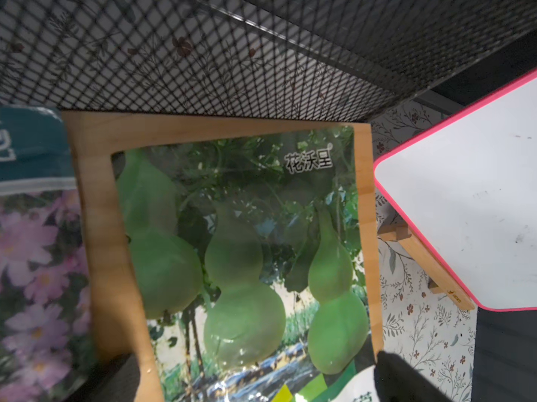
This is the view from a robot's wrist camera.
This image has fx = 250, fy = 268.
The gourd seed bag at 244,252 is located 1.7 inches from the end effector's fingertips.
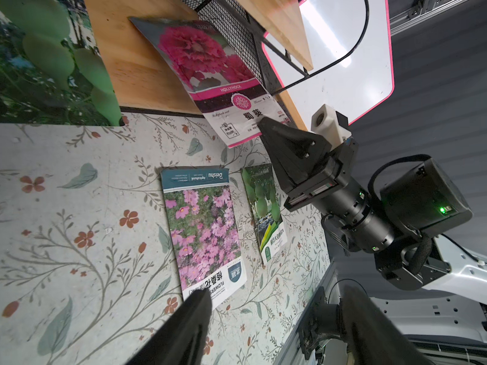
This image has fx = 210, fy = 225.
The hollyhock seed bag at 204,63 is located 10.5 inches from the end effector's fingertips.
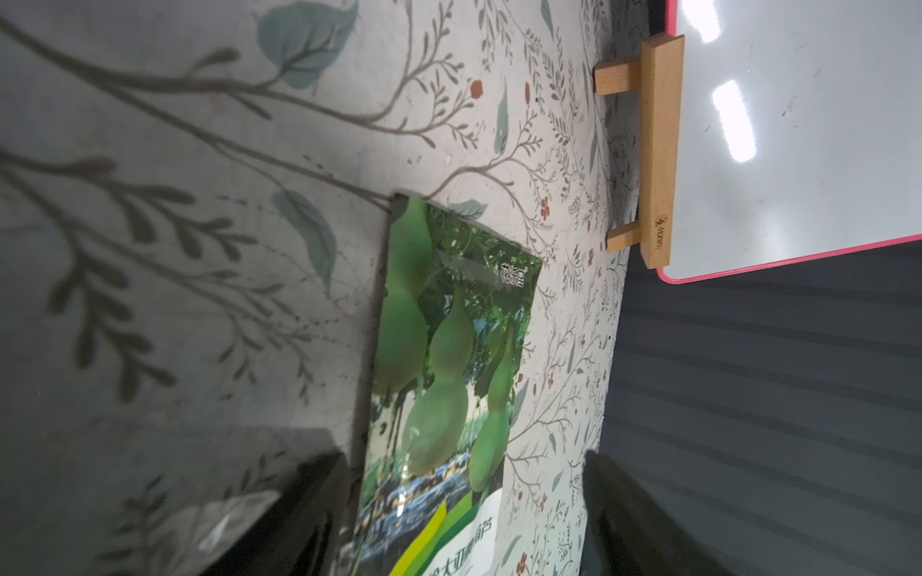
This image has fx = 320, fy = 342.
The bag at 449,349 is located 1.8 inches from the end effector's fingertips.
